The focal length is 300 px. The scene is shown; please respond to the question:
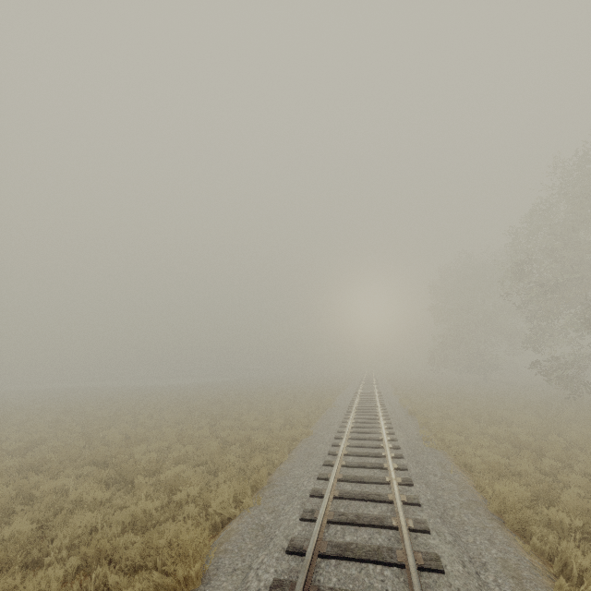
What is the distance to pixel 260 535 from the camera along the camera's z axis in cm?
585

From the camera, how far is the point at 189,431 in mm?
14781

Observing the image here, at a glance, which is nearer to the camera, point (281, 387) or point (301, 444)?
point (301, 444)

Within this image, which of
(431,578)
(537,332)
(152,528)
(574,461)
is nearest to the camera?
(431,578)

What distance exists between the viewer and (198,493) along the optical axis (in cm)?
831

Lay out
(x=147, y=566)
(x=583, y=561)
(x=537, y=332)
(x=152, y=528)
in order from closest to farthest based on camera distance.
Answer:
(x=583, y=561)
(x=147, y=566)
(x=152, y=528)
(x=537, y=332)

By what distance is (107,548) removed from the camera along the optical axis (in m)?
5.50

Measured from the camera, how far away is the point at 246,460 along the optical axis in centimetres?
1103

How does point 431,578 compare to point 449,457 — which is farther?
point 449,457

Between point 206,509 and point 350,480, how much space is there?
12.3 ft

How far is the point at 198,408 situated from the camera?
73.5 ft

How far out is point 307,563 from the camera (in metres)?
4.43

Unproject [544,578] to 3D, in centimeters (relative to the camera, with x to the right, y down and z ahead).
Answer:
(397, 452, 472)

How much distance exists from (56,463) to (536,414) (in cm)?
2477

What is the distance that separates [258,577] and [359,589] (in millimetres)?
1529

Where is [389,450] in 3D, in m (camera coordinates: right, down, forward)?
(3.11, 5.14, 9.82)

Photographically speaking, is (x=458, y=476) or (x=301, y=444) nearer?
(x=458, y=476)

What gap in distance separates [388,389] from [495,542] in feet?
95.7

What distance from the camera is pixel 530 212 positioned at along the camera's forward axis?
22.8m
